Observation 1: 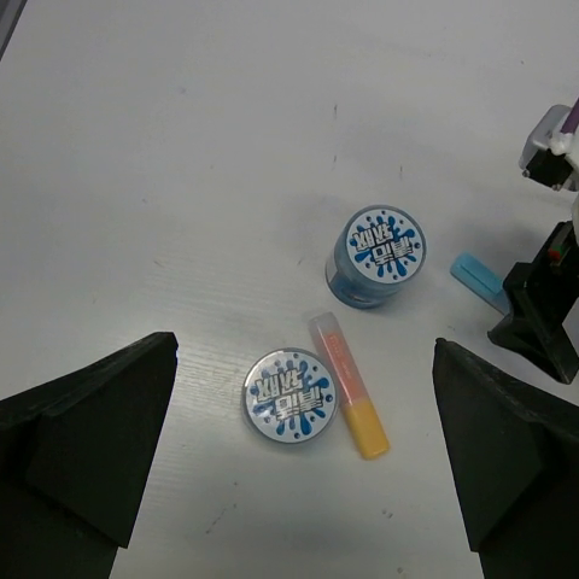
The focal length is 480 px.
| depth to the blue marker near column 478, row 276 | 41 centimetres |
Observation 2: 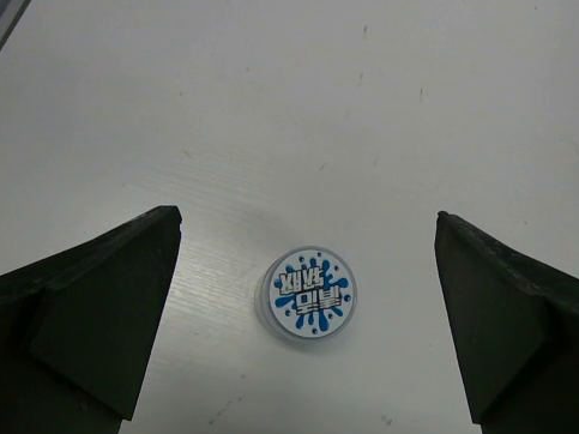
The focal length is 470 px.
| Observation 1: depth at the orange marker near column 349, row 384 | 37 centimetres |
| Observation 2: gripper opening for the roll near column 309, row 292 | 6 centimetres |
